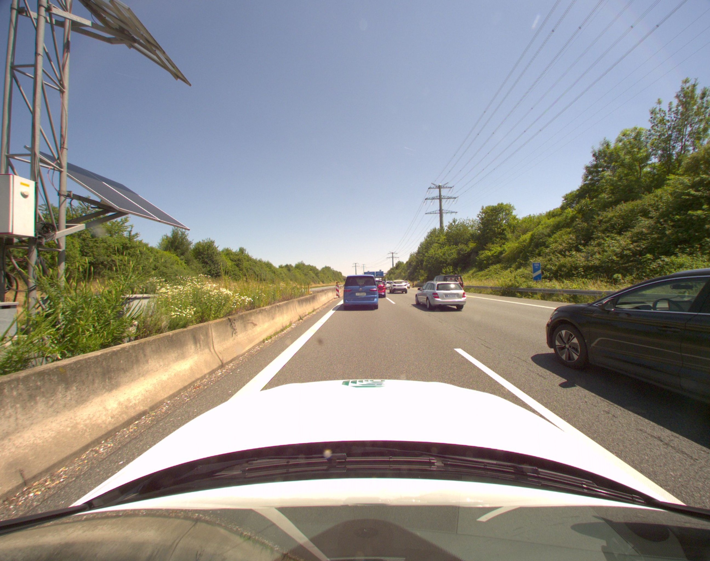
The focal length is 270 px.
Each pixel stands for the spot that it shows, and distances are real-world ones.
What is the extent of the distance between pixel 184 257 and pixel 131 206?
45.2 metres

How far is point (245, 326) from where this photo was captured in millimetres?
6077

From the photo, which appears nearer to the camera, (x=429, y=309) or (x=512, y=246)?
(x=429, y=309)

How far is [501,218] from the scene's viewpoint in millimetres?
44624

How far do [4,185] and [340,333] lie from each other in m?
6.35

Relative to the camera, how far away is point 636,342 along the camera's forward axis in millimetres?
3349

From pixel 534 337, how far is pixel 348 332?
15.9 feet

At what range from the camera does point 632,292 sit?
369 cm

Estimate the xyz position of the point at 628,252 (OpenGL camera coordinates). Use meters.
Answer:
(16.24, 1.57, -16.05)

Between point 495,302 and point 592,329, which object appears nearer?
point 592,329

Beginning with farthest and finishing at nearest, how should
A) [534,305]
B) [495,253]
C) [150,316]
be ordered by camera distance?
[495,253], [534,305], [150,316]

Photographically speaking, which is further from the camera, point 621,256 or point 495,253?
point 495,253

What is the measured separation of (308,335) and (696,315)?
23.1 ft

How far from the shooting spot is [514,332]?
7.33m

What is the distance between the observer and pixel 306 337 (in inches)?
290

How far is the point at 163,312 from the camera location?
12.8ft

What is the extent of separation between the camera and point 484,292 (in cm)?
2727

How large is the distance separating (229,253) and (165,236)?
19.1m

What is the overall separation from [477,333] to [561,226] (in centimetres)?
2700

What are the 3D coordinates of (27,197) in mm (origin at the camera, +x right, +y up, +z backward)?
(-3513, 850, -2804)

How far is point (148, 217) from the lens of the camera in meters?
3.99

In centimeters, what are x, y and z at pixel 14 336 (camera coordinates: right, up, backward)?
(-305, -50, -234)

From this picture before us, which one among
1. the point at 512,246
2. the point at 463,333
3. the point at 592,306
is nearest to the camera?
the point at 592,306
